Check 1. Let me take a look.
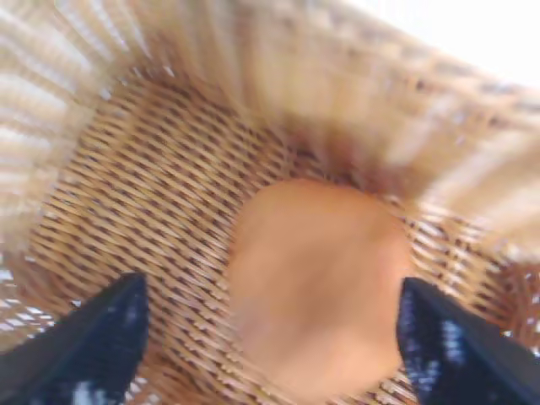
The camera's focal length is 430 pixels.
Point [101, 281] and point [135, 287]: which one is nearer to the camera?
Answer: Point [135, 287] is nearer the lens.
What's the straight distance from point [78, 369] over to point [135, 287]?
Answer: I'd say 31 millimeters.
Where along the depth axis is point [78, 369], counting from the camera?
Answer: Looks like 87 millimeters.
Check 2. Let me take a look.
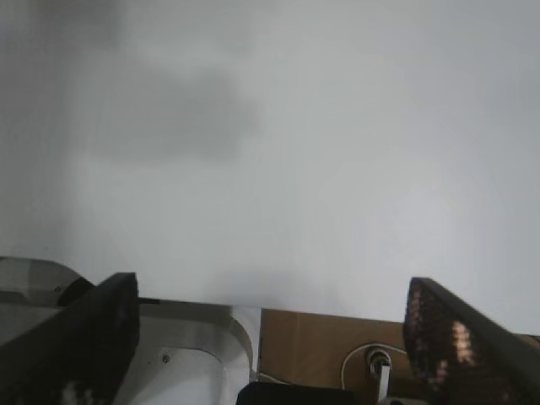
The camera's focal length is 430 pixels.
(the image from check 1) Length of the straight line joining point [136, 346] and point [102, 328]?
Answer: Looks like 28 millimeters.
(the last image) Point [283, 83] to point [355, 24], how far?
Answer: About 69 millimeters apart.
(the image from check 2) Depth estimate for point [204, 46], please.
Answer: The depth is 331 millimeters.
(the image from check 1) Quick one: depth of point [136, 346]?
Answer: Its depth is about 122 millimeters.
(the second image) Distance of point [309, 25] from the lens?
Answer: About 328 millimeters.
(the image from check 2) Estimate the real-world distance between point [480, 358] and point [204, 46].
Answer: It's about 300 millimeters.
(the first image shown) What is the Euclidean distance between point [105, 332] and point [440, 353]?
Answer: approx 77 millimeters
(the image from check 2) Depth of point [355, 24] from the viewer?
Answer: That's 326 millimeters.
